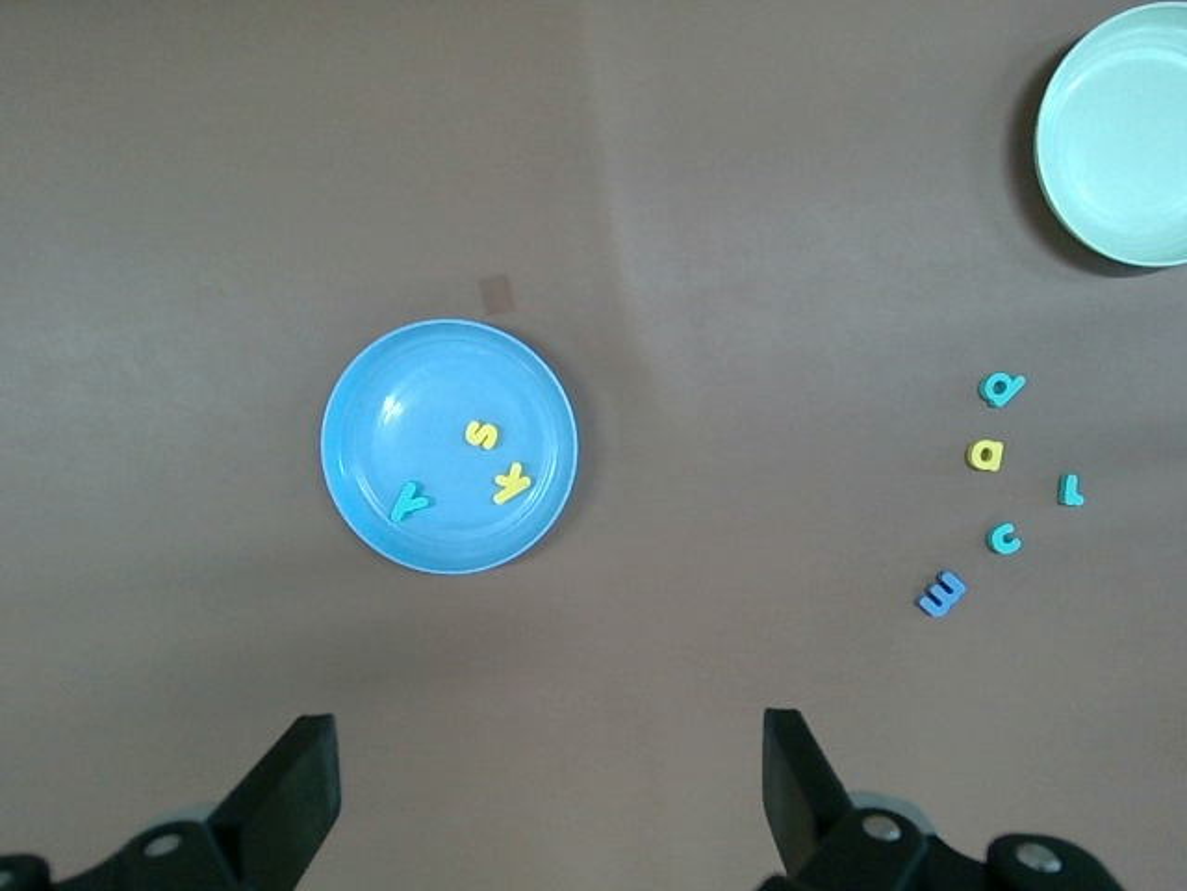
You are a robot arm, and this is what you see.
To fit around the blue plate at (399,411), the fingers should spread 0.199 m.
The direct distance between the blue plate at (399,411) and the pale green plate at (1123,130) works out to 0.613 m.
